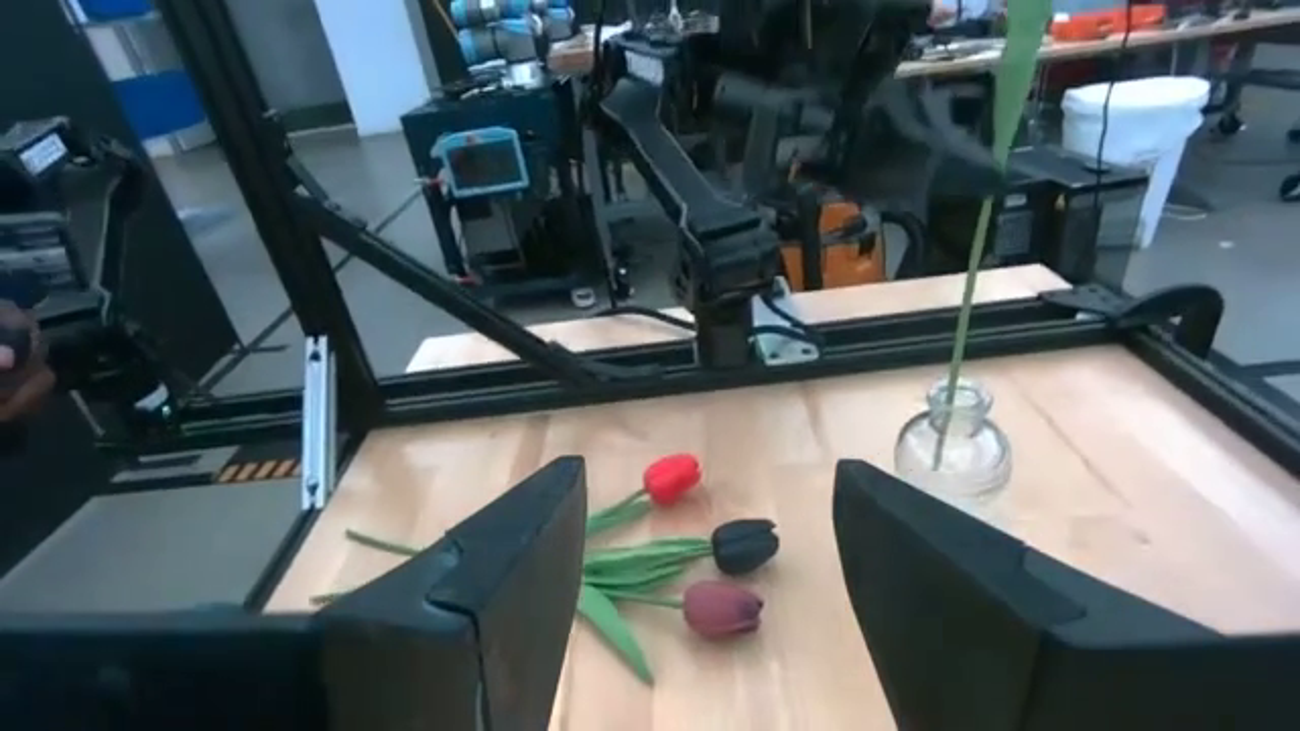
The answer for where the red tulip at (671,478) is vertically in the image relative to the green stem at (612,591) is up.
Seen from the camera, the offset of the green stem at (612,591) from the near-black tulip at (746,541) is 8.6 centimetres left, 3.5 centimetres down and 0.6 centimetres forward.
Sliding the red tulip at (671,478) over to the maroon tulip at (720,606) would move it in the image in this vertical direction: down.
